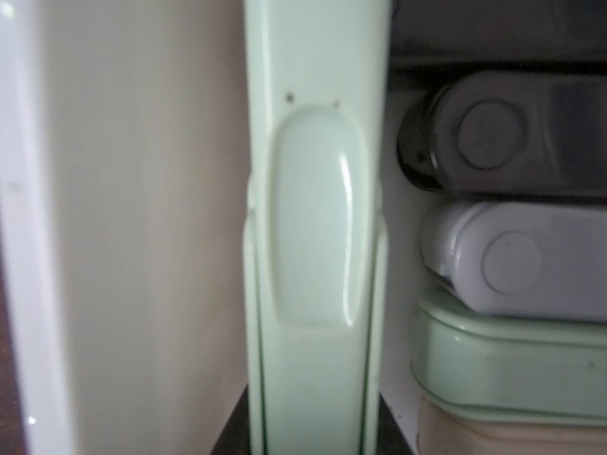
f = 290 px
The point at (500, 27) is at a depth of 6.9 centimeters.
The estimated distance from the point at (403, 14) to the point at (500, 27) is 2.4 centimeters.
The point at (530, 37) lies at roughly 7.0 centimeters from the camera.
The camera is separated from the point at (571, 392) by 8.3 centimeters.
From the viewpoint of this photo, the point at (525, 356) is 8.2 centimeters away.
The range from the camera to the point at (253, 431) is 6.5 centimeters.
